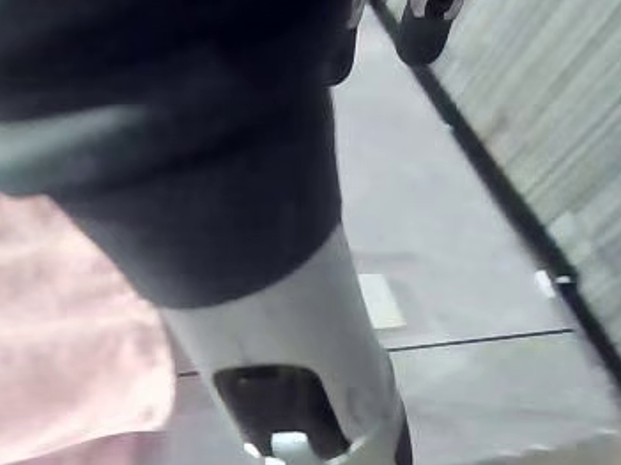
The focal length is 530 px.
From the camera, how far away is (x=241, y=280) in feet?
0.223

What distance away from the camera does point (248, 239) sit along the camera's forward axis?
0.064 metres

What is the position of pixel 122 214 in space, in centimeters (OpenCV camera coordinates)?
(-2.2, -0.2, 5.9)

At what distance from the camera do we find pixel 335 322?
0.249 ft

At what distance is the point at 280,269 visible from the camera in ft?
0.225

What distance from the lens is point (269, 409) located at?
0.253 ft

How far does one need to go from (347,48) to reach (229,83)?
106 mm

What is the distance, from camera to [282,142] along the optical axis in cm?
6.0

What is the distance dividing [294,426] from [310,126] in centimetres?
4.4

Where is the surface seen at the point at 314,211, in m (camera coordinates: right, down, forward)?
(0.000, -0.003, 0.070)

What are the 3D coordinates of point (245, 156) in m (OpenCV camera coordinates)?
(-0.007, -0.008, 0.057)

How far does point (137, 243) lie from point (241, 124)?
0.066ft

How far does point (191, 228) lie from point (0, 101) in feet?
0.081

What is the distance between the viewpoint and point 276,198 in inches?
2.48

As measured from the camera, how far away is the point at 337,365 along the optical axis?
7.7 cm

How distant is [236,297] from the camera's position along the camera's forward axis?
69 mm
